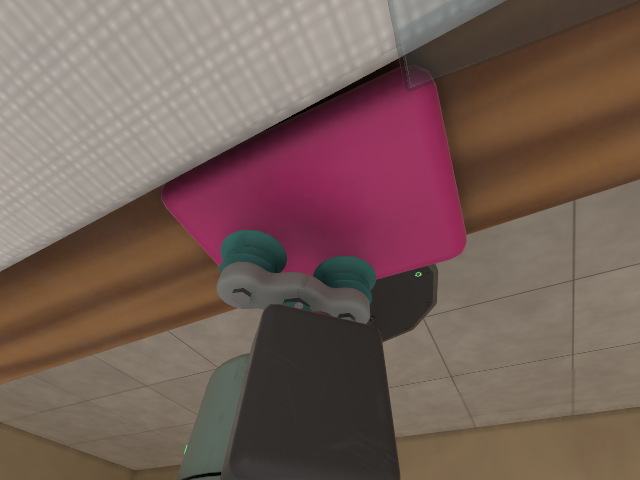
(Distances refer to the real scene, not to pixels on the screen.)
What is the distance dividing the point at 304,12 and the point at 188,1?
36 mm

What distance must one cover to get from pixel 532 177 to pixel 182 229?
22.9 centimetres

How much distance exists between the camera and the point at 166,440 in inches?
102.62

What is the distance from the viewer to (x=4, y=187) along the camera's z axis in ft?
0.457

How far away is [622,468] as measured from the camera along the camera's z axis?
1708 millimetres

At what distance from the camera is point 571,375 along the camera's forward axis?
1.652 m

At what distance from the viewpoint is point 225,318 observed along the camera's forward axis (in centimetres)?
145.3

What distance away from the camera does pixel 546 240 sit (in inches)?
42.44

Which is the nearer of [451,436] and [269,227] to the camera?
[269,227]

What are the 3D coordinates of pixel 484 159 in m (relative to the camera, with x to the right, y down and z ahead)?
(0.095, -0.046, 0.173)

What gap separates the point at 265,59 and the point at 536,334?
1.767 meters

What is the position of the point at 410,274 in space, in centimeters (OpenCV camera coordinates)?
(25.8, 9.8, 85.7)

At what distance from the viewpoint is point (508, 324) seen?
1392 mm

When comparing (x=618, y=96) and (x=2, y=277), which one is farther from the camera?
(x=2, y=277)

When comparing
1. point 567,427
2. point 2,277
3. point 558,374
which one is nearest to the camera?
point 2,277

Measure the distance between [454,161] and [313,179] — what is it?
3.35 inches

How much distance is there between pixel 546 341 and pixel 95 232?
1.842 metres

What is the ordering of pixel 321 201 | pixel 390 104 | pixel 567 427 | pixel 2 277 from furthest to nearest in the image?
pixel 567 427 → pixel 2 277 → pixel 321 201 → pixel 390 104

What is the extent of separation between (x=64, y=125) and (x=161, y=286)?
0.536ft

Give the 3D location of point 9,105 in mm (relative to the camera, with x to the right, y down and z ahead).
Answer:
(-119, -52, 116)

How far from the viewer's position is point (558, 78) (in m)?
0.146

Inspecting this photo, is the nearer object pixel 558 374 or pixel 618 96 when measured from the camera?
pixel 618 96

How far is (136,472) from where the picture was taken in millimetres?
3232
